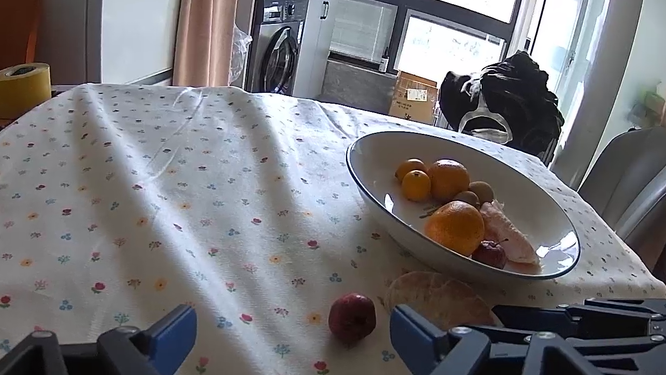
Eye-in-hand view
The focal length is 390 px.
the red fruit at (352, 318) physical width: 2.6 cm.
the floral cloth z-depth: 24.4 cm.
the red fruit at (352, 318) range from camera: 18.6 cm.
